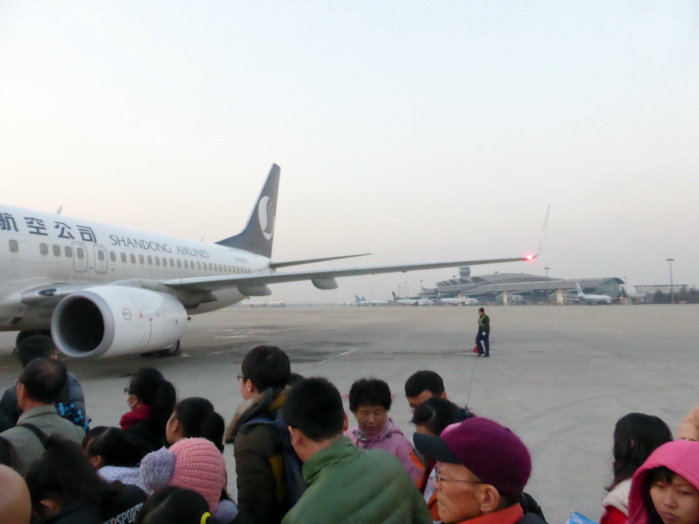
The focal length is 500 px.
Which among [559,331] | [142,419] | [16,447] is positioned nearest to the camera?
[16,447]

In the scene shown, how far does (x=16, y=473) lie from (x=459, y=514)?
1.17m

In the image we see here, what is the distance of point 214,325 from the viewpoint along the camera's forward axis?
2489 centimetres

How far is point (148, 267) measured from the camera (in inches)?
465

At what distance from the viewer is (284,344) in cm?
1402

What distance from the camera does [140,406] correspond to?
2.95 m

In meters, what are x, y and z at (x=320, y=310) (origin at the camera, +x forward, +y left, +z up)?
(66.81, 3.87, -6.42)

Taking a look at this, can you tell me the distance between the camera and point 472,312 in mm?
41094

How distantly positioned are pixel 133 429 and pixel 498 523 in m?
2.08

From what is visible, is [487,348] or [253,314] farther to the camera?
[253,314]

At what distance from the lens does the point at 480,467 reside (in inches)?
55.2

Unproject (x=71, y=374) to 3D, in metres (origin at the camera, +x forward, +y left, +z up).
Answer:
(3.75, 2.08, -0.84)

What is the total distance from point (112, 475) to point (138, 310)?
6762 millimetres

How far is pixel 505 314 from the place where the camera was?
3622 cm

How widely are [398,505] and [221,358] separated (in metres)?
9.85

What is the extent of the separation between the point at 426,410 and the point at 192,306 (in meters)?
10.4

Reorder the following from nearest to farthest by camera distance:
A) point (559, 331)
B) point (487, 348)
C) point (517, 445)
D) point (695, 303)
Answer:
1. point (517, 445)
2. point (487, 348)
3. point (559, 331)
4. point (695, 303)

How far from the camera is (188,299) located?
11.6 meters

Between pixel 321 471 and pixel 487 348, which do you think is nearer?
pixel 321 471

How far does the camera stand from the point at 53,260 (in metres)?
9.32

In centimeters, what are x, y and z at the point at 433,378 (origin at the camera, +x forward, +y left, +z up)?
(338, -56, -78)

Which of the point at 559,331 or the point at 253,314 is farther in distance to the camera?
the point at 253,314

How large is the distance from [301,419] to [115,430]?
111 cm
